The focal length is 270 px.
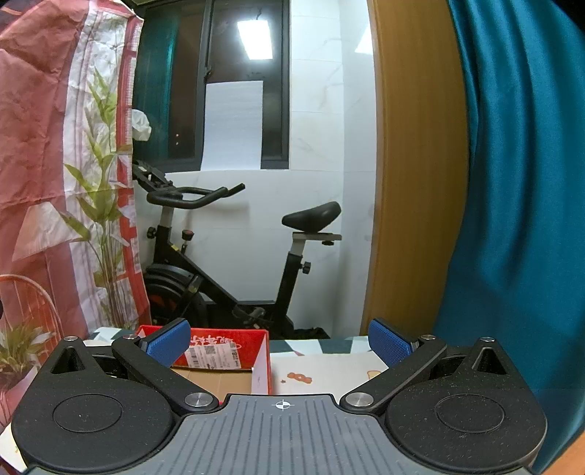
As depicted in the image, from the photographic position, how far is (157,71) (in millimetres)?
1351

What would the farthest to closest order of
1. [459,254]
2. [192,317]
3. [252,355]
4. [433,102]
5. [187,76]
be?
1. [187,76]
2. [192,317]
3. [433,102]
4. [252,355]
5. [459,254]

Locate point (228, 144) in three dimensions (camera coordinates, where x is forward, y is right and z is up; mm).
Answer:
(1416, -291, 615)

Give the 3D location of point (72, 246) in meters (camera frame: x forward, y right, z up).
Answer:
(0.627, -0.610, 0.025)

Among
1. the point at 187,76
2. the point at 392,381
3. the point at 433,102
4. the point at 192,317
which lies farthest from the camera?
the point at 187,76

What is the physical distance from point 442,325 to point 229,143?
4.418 ft

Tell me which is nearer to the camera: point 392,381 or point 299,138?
point 392,381

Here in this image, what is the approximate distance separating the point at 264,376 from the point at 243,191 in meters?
1.052

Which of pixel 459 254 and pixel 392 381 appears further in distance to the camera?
pixel 459 254

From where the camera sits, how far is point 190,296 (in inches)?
45.67

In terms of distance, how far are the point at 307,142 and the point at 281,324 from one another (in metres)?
0.882

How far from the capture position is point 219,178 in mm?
1338

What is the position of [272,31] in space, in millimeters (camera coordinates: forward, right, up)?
(1223, -50, 1336)

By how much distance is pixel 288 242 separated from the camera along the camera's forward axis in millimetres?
1410

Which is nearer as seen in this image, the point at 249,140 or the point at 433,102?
the point at 433,102

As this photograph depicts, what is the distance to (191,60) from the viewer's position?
130.4cm

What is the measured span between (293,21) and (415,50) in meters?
0.857

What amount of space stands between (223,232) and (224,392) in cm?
97.1

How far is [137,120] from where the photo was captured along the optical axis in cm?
125.4

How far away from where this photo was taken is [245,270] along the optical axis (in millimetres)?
1451

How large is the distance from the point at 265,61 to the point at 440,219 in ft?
4.204

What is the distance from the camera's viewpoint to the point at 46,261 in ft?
1.700

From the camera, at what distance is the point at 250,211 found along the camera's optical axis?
4.509ft
